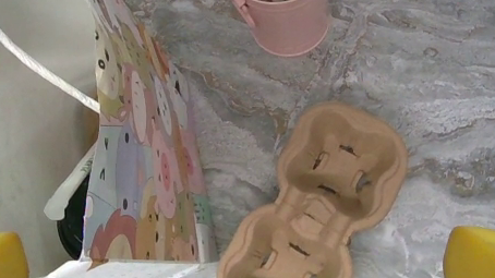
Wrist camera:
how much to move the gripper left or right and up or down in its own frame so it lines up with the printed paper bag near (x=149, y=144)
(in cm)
Go 5.4 cm left and 8.0 cm down.

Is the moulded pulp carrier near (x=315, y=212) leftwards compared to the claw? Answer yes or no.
No.

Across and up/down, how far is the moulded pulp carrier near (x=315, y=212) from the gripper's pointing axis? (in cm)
You'd move 7.3 cm right and 18.2 cm down.

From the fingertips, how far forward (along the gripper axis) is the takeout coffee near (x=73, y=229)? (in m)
Around 0.189 m forward.

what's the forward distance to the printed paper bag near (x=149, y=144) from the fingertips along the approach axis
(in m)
0.169 m in the pointing direction.

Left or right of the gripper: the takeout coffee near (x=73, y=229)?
Left.

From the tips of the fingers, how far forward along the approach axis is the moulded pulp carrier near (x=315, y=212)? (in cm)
Still 22.0 cm.

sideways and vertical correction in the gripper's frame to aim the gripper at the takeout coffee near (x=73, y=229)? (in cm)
The gripper should go 12.6 cm left and 17.3 cm down.

